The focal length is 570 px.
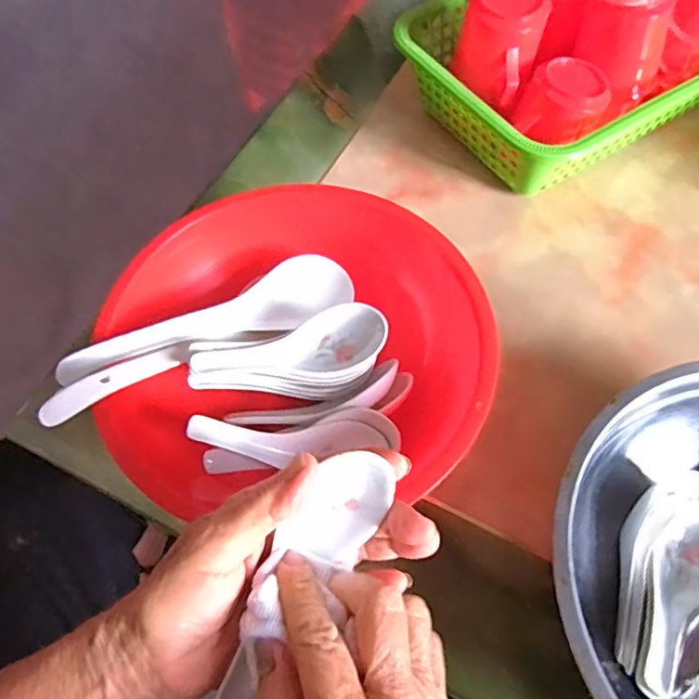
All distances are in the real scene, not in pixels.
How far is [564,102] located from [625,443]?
0.273 m

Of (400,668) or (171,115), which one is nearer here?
(400,668)

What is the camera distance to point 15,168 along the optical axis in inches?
47.73

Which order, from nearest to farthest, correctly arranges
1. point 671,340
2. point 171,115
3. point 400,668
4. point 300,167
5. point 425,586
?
1. point 400,668
2. point 425,586
3. point 671,340
4. point 300,167
5. point 171,115

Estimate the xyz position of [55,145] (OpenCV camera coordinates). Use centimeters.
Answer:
(-63.7, -44.3, 122.3)

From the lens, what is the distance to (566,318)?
0.460m

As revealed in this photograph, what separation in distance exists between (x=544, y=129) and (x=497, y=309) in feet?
0.511

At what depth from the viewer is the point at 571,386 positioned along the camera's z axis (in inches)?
16.89

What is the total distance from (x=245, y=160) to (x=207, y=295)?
0.187 meters

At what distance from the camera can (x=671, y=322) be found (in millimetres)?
455

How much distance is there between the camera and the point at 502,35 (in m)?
0.466

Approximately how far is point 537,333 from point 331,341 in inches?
6.73

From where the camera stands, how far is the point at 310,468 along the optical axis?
24.3 cm

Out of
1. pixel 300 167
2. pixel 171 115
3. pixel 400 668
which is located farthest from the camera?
pixel 171 115

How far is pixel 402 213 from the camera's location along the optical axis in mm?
409

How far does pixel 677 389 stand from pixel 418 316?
16.8 cm

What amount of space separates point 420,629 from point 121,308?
269mm

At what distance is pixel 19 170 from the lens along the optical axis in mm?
1212

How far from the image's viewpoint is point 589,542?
14.13 inches

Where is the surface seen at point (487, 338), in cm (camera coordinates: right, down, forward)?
(8.8, -0.7, 36.8)

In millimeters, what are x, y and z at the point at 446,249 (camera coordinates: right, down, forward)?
(67, -70, 399)

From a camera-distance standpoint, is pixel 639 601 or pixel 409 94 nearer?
pixel 639 601

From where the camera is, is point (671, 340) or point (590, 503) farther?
point (671, 340)
